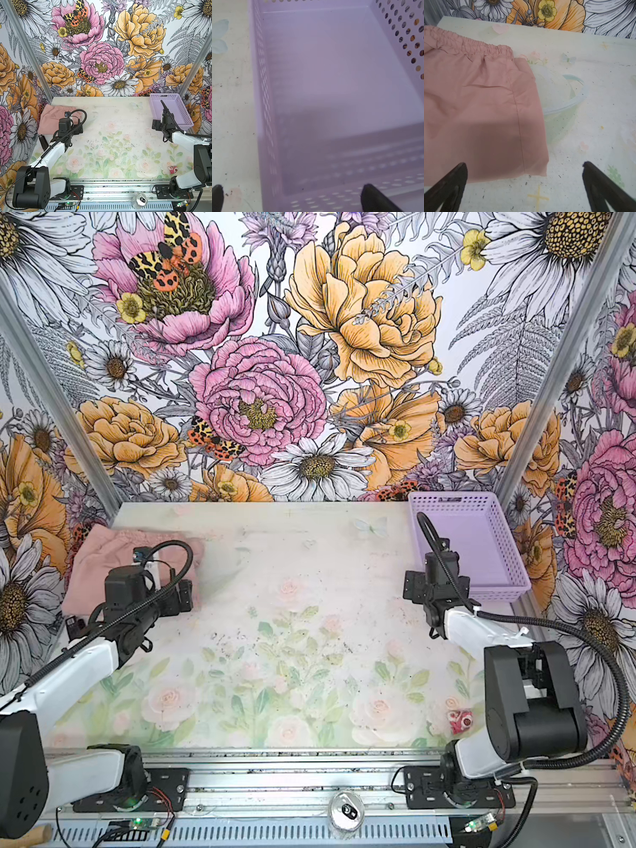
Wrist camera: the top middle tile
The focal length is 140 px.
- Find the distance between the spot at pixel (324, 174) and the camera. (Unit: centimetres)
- ~17.9 cm
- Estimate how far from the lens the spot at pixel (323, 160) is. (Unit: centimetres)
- ~18.6 cm
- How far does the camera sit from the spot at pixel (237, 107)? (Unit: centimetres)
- ~19.0 cm
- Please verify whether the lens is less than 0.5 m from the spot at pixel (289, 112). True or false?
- true
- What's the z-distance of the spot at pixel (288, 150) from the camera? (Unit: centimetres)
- ~18.1 cm
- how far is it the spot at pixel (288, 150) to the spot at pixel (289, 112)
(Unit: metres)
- ~0.050 m
